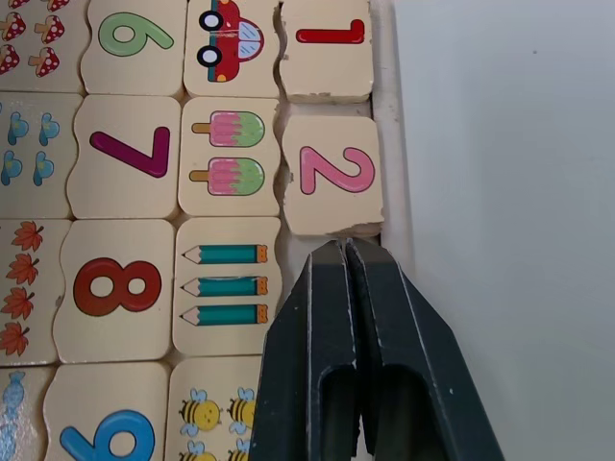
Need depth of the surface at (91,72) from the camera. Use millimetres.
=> 107 mm
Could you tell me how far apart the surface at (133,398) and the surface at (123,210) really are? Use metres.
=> 0.047 m
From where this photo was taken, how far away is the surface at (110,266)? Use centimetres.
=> 9.7 cm
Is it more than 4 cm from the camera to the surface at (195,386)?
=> yes
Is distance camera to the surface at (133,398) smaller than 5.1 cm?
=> no
